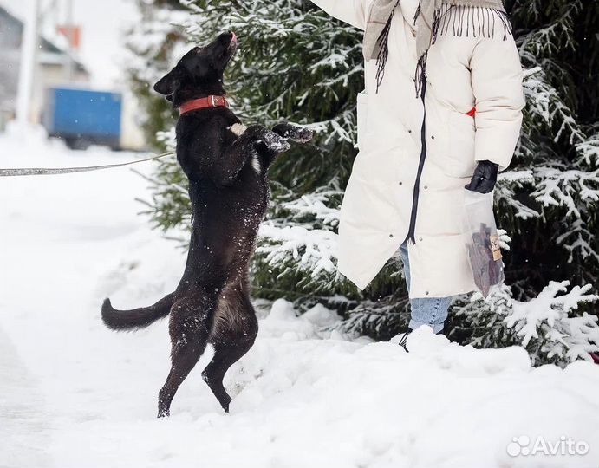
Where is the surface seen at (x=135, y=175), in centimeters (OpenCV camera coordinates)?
(-427, -152, 3578)

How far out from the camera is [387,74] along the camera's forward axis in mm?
6309

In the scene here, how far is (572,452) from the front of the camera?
434cm

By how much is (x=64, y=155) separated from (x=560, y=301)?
40809 mm

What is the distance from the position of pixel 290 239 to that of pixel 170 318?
1730 millimetres

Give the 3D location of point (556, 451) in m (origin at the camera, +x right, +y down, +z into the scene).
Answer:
(0.81, 0.69, 4.34)

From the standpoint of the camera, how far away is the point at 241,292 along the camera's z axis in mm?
7000

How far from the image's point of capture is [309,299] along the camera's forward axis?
1042 cm

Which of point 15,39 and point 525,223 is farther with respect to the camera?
point 15,39

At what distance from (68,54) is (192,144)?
5906cm

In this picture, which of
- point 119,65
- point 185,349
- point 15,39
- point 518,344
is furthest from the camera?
point 15,39

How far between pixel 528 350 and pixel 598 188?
114cm

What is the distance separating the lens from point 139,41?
2150cm

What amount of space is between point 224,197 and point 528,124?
2213 mm

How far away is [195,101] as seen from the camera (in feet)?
23.2

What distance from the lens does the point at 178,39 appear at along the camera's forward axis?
20516mm

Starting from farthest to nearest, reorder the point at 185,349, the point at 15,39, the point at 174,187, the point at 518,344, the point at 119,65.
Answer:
1. the point at 15,39
2. the point at 119,65
3. the point at 174,187
4. the point at 518,344
5. the point at 185,349

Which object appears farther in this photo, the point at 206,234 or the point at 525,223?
the point at 525,223

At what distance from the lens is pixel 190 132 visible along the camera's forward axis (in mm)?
6941

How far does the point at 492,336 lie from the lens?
812 cm

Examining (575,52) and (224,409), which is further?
(575,52)

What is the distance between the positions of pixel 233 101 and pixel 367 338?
2084 mm

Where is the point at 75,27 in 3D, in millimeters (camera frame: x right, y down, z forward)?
(-10475, -9683, 64312)
